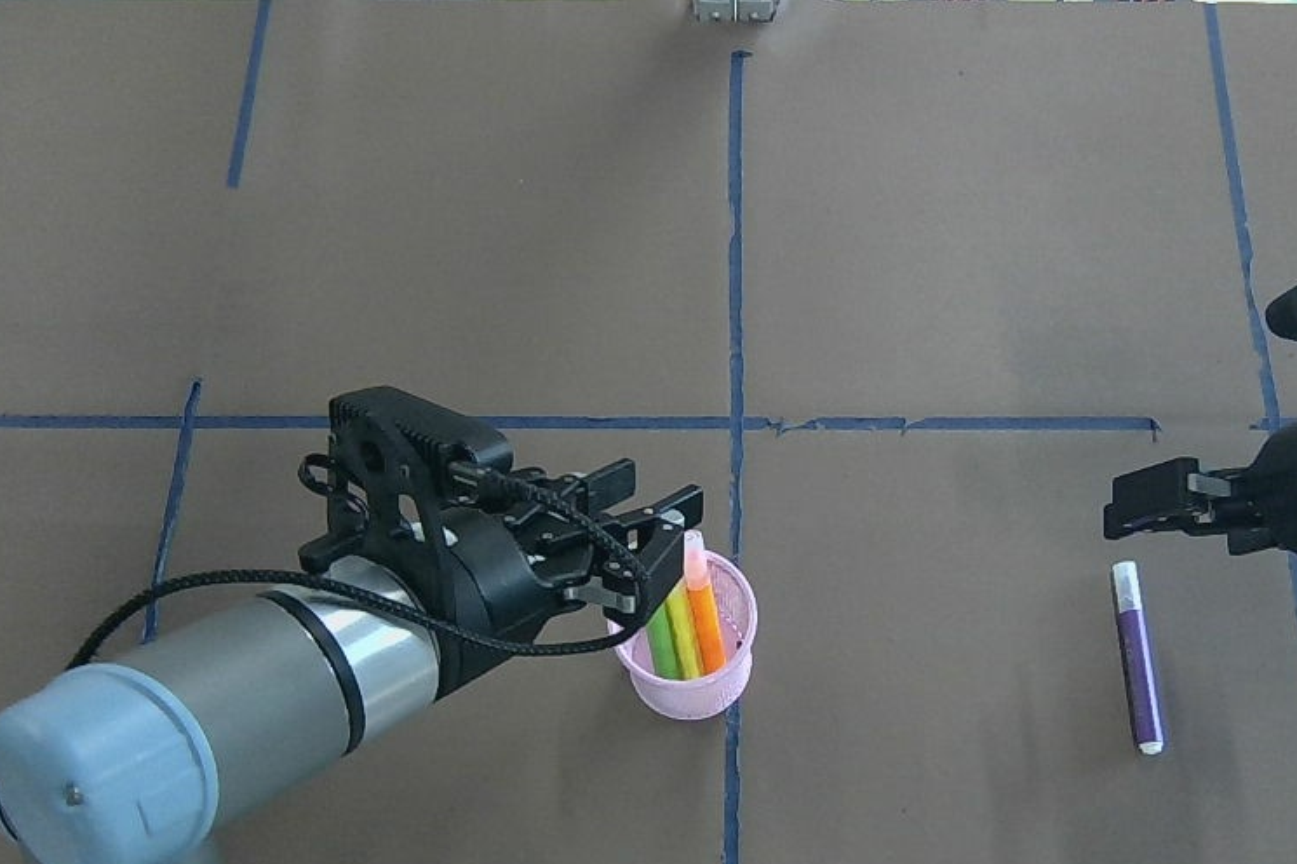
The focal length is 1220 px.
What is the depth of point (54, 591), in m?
0.846
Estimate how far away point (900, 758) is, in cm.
80.9
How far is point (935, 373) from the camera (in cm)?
91.4
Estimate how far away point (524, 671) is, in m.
0.829
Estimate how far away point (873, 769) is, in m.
0.806
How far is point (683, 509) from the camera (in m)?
0.629
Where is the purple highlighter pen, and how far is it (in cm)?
(1134, 638), 83.3 cm
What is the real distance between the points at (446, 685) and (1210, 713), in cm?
52.6
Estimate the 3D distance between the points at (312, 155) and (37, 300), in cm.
23.5
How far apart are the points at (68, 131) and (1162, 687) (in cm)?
95.1
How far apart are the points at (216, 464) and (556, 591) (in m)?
0.456
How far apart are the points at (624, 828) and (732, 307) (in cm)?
40.1
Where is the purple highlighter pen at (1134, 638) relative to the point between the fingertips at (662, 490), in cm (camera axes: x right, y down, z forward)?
30.8, 9.0, 17.3
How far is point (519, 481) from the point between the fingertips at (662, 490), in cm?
7.7
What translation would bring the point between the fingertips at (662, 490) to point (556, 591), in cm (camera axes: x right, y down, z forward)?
-4.0, 5.3, -10.5
